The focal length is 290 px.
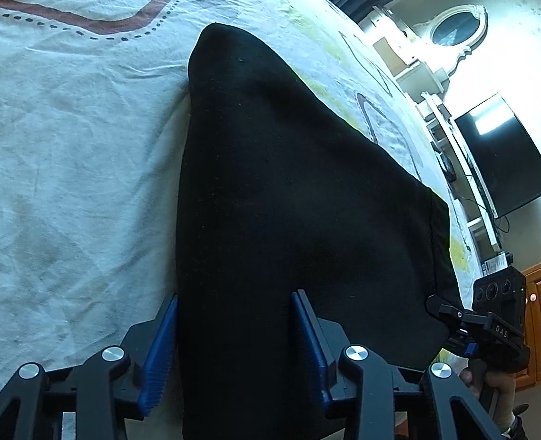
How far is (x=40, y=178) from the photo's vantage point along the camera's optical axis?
9.9cm

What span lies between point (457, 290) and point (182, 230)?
28.8 cm

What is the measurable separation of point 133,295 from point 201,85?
4.70 inches

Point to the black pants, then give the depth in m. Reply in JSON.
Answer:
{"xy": [284, 212], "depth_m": 0.142}

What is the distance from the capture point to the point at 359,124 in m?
0.419

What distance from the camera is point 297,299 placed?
116 mm

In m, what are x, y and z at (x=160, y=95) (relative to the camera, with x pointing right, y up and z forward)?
(-0.070, 0.082, 0.170)

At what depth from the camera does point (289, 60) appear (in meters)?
0.350

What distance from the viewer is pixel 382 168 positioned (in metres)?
0.248

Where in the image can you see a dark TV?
[503, 160]

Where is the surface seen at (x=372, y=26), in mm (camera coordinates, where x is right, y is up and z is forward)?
(1086, 1928, 2363)

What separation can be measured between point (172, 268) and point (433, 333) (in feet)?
0.722

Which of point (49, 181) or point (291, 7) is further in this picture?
point (291, 7)

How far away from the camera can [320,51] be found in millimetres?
495

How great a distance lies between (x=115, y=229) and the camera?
11.7 cm

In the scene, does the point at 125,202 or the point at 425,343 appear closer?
the point at 125,202

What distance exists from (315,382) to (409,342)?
0.490ft

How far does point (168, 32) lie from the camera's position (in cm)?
20.7
